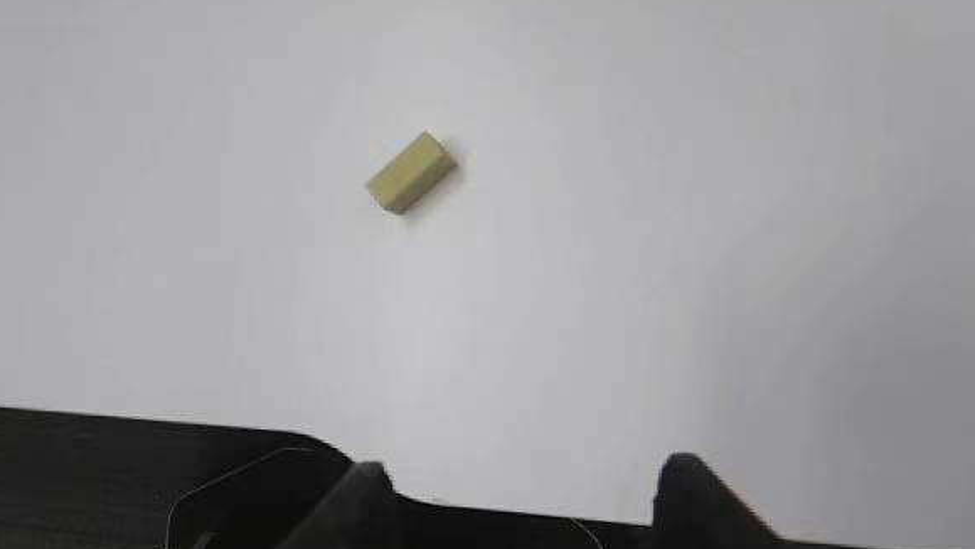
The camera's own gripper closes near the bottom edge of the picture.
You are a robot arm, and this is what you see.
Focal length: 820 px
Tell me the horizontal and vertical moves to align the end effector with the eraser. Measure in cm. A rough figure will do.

4 to the left and 1 up

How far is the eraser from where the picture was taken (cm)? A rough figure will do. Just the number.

30

